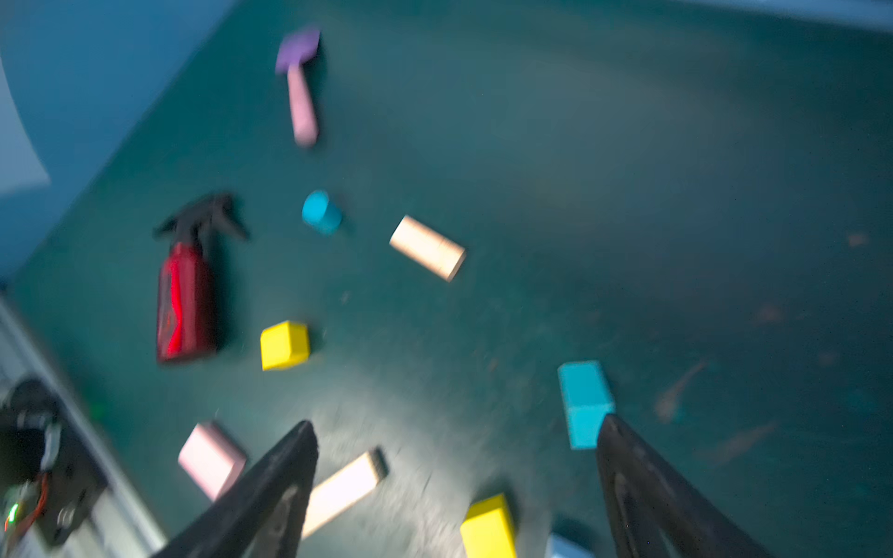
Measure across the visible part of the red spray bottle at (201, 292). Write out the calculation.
True span ≈ 18.2 cm
Edge pixels: (199, 199), (203, 356)
Apparent span = √((203 − 199)² + (356 − 199)²) = 157 px
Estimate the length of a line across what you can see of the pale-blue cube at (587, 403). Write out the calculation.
True span ≈ 3.6 cm
Edge pixels: (564, 408), (613, 399)
Apparent span = √((613 − 564)² + (408 − 399)²) = 50 px
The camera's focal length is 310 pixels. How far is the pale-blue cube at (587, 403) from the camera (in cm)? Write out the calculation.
Depth = focal length × true span / apparent span = 310 × 3.6 / 50 = 22.3 cm
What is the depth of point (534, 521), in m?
0.239
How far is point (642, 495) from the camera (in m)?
0.078
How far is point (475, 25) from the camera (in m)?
0.407
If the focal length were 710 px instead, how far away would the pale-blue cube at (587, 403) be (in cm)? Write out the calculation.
Depth = focal length × true span / apparent span = 710 × 3.6 / 50 = 51.1 cm
